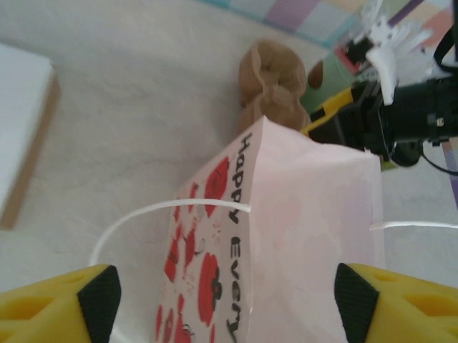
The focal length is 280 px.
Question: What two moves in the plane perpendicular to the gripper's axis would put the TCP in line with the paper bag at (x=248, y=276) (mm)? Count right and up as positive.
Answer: [13, -55]

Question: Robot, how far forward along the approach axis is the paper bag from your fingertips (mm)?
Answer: 53

